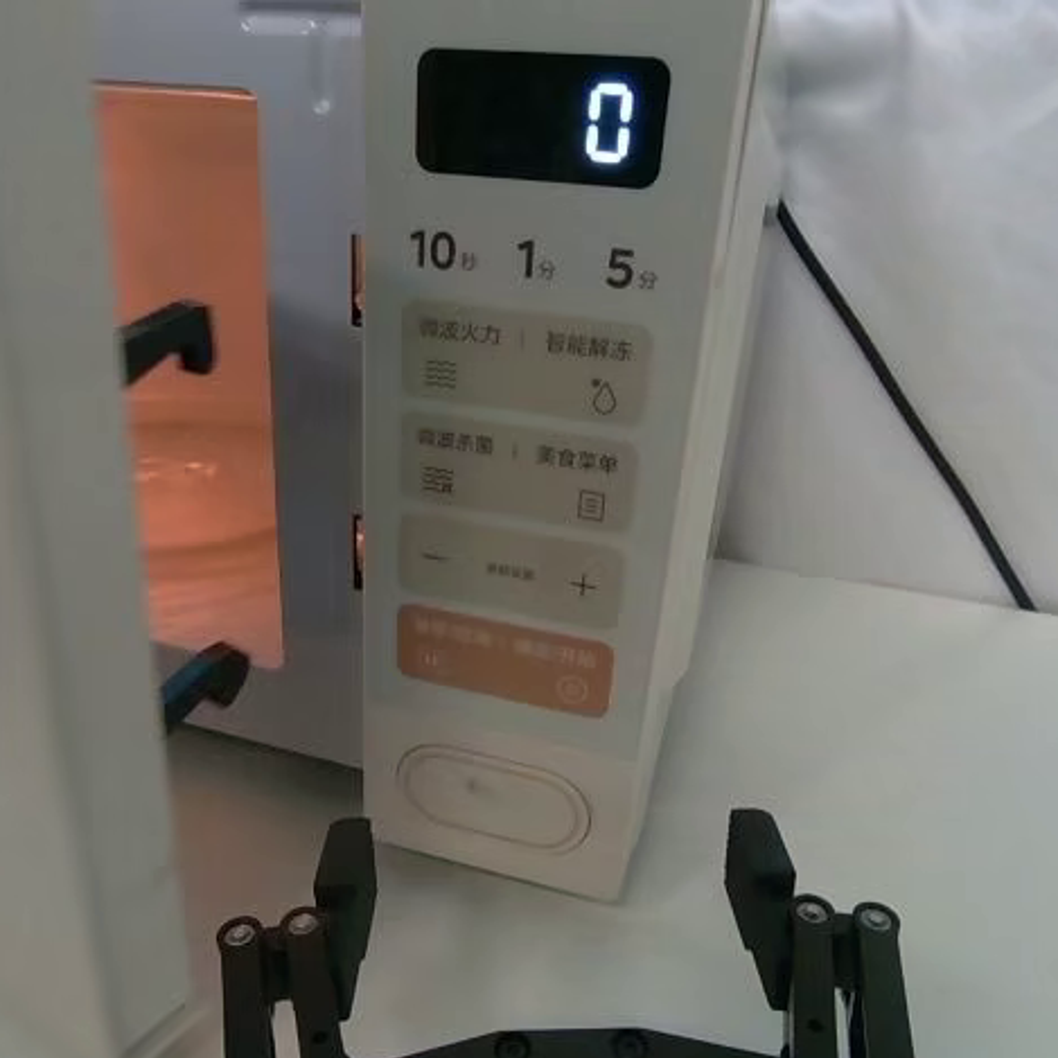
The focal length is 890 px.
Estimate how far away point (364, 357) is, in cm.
21.0
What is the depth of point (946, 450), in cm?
45.2
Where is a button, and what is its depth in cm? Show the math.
Pixel: (492, 795)
Opposite edges: (401, 771), (587, 824)
Apparent size = √((587 - 401)² + (824 - 771)²) = 193 px
Physical size ≈ 5.6 cm
Depth = focal length × physical size / apparent size = 890 × 5.6 / 193 = 25.8 cm
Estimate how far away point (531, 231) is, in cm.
18.8
